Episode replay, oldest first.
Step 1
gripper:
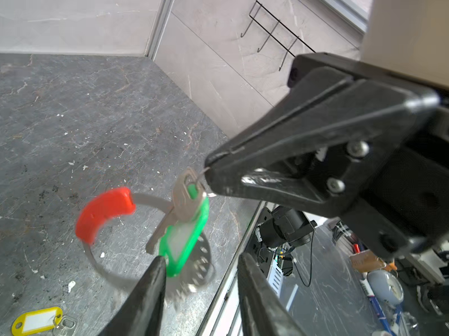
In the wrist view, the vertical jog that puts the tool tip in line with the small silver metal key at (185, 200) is 2.7 cm up.
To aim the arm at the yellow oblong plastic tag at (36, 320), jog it 20.6 cm left and 18.8 cm down.
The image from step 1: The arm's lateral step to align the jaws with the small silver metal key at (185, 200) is 0.8 cm left.
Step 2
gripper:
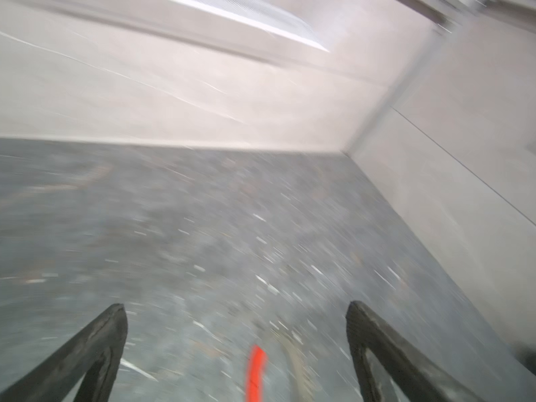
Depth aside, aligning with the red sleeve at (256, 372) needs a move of 2.8 cm right and 26.0 cm down.
